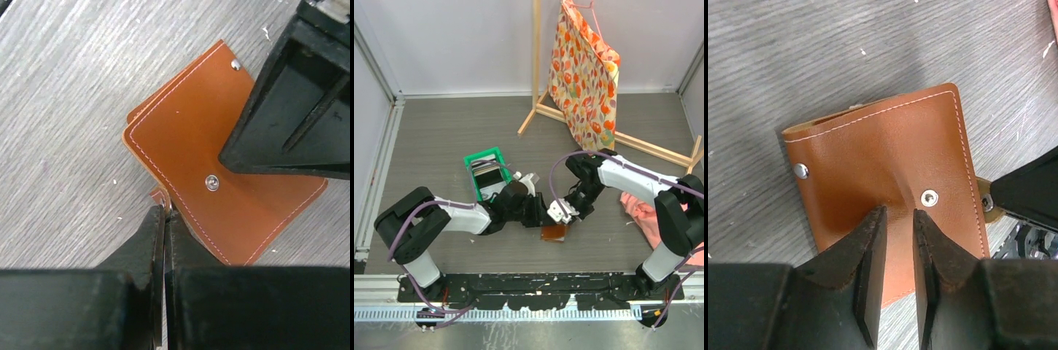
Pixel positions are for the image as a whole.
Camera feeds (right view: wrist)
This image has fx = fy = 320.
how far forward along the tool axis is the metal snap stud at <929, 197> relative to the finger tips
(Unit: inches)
Around 0.3 inches.
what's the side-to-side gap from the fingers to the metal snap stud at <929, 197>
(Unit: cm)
Right 1.5 centimeters.
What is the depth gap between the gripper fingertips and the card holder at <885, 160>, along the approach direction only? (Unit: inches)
Around 0.4 inches.
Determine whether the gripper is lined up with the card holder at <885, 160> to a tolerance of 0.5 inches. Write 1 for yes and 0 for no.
0
